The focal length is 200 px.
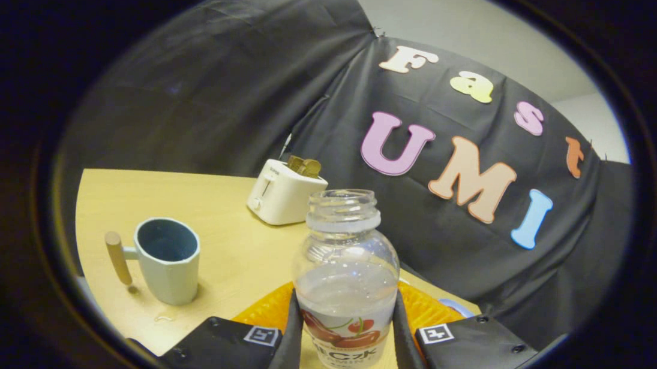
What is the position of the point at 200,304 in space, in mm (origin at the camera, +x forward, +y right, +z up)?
(187, -198, -188)

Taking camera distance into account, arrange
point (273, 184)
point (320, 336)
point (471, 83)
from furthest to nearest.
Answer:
1. point (471, 83)
2. point (273, 184)
3. point (320, 336)

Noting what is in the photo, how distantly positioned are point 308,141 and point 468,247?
3.410 feet

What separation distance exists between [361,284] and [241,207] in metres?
0.585

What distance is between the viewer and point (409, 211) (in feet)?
2.616

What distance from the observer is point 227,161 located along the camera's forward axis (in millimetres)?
946

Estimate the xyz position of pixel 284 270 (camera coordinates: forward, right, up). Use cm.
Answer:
(37.8, -9.9, -20.8)

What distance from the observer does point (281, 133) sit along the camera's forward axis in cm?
111.8

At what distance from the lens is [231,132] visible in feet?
2.893

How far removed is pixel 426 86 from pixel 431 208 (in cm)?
74.6

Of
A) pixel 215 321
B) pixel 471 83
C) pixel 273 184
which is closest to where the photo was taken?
pixel 215 321

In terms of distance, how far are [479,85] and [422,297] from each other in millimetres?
1219

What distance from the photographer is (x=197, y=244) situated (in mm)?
184

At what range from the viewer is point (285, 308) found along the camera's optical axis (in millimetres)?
94

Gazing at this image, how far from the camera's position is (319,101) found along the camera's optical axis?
1.129 meters

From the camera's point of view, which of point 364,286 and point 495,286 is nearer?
point 364,286

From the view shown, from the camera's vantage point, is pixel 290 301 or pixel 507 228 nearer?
pixel 290 301

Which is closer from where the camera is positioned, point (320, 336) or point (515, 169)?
point (320, 336)

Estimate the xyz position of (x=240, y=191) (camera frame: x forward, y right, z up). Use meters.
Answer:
(0.713, -0.341, -0.025)

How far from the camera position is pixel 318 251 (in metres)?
0.100

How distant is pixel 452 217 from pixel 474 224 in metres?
0.110

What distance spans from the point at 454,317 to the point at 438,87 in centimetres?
114.0

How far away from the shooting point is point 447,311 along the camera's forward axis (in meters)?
0.072
